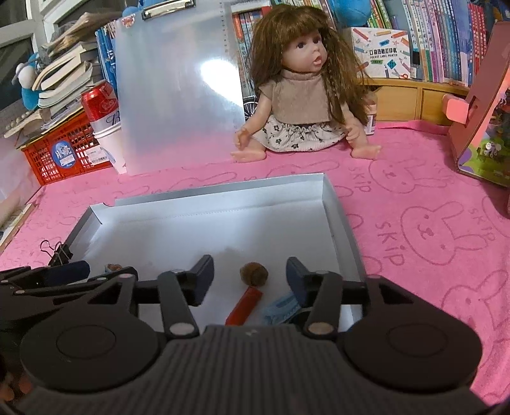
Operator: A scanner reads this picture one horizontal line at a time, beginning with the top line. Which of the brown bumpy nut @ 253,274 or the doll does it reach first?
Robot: the doll
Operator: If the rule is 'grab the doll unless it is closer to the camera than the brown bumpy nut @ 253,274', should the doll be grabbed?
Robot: yes
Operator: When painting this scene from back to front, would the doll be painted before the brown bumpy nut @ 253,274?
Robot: yes
